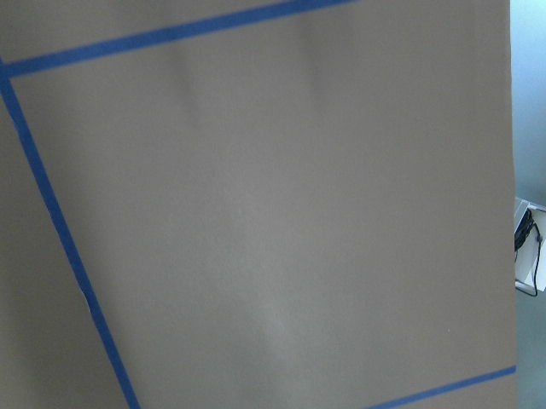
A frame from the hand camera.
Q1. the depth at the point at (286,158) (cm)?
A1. about 34.0 cm

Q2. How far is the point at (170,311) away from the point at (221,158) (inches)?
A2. about 5.9 in

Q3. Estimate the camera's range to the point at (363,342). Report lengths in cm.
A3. about 39.7 cm

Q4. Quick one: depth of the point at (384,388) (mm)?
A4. about 413 mm

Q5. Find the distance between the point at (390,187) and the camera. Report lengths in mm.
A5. about 359 mm

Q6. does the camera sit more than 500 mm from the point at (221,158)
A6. no

